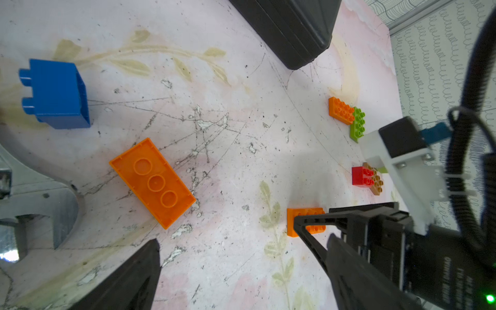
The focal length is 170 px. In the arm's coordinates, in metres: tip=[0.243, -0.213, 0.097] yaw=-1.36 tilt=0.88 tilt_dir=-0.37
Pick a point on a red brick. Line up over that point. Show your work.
Red brick: at (360, 176)
Where the gripper would land: (196, 226)
Gap right in the image ≈ 0.295 m
Gap up in the image ≈ 0.056 m
Image right, in the arm's axes = (cos(yaw), sin(yaw)) = (cos(-1.36), sin(-1.36)) = (0.209, -0.978)
Image up, in the arm's axes = (-sin(yaw), cos(yaw)) = (0.978, 0.209)
Move = gap right × image right + gap up × image up = 0.295 × (0.209, -0.978) + 0.056 × (0.978, 0.209) = (0.116, -0.277) m
Target = tip + move = (0.243, -0.213) + (0.116, -0.277) = (0.359, -0.490) m
Distance to move = √(0.116² + (-0.277)²) = 0.300 m
Lined up to begin with (within 0.02 m)? 0.300 ≥ 0.02, so no
